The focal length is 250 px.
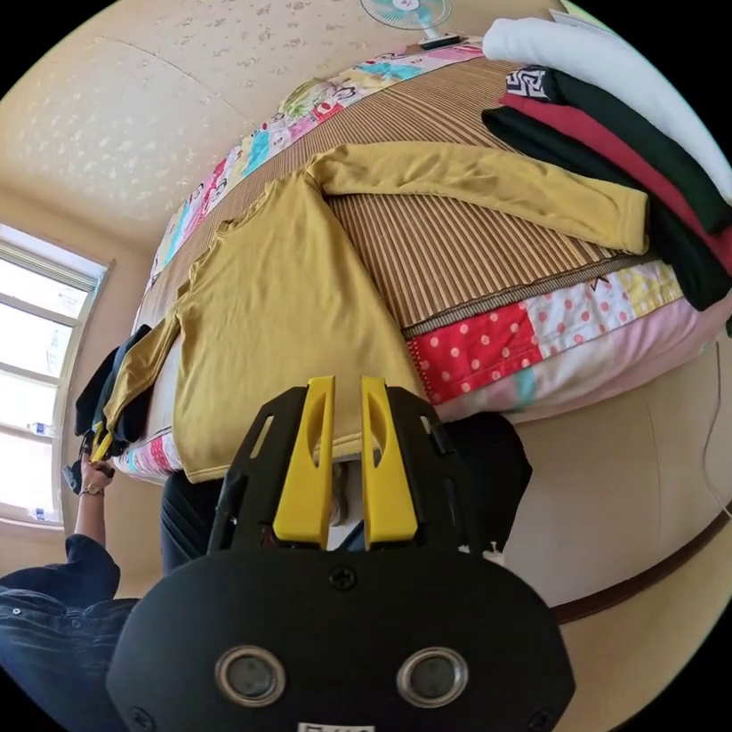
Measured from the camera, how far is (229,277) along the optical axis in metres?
0.492

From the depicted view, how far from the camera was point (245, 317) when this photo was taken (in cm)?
40.6

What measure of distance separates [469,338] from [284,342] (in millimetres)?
236

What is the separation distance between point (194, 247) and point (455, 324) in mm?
996

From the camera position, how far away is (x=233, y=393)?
35.6 cm

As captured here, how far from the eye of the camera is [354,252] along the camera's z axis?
31.9 centimetres

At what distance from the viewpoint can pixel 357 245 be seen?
1.105 feet

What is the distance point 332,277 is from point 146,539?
1.959 m

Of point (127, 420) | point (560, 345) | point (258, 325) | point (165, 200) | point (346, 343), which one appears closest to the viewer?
point (560, 345)

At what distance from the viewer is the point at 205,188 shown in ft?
3.690

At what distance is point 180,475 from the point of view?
500mm

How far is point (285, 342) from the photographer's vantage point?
332mm

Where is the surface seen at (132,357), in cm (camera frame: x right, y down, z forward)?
(-73.6, -4.3, 57.7)

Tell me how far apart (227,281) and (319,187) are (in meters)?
0.285

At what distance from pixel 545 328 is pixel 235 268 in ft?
1.886

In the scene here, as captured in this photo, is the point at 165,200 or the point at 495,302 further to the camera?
the point at 165,200

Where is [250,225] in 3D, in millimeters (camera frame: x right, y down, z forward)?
(-278, -356, 528)

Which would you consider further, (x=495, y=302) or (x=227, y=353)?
(x=227, y=353)

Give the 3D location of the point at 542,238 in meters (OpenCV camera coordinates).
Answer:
(0.198, -0.143, 0.222)

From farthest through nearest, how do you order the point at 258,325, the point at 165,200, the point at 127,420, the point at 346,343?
1. the point at 165,200
2. the point at 127,420
3. the point at 258,325
4. the point at 346,343

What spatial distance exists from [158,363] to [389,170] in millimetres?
769

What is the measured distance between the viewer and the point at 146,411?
0.591 m

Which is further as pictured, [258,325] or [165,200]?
[165,200]
